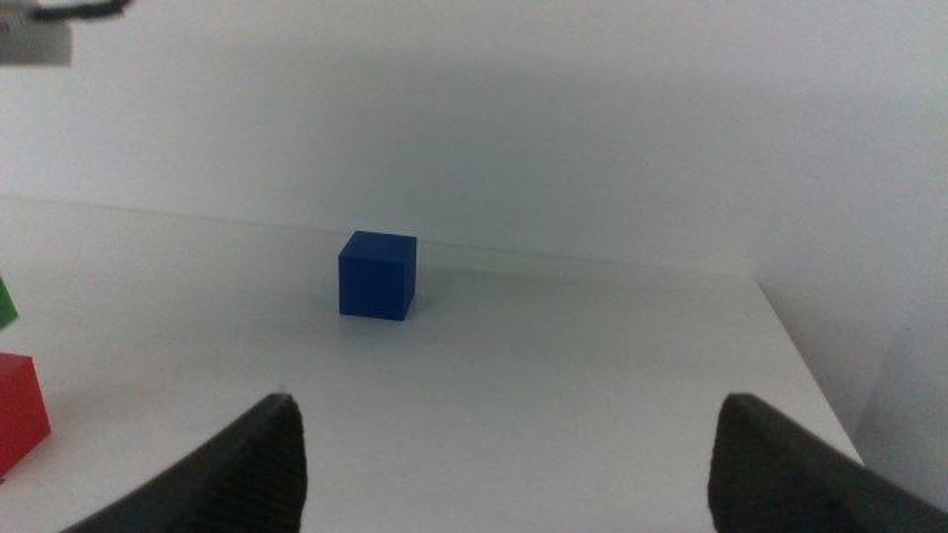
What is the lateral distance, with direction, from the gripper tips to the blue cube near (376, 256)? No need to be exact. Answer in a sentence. My estimate is 79 millimetres left.
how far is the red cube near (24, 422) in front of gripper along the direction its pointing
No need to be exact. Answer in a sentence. The red cube near (24, 422) is 200 millimetres ahead.
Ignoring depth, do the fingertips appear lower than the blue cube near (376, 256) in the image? Yes.
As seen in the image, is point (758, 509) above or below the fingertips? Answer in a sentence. In the image, point (758, 509) is below the fingertips.
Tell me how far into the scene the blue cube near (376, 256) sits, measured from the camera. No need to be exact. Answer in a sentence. The camera is 500 millimetres from the blue cube near (376, 256).
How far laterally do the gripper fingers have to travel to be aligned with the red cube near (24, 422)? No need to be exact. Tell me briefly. 243 millimetres left.
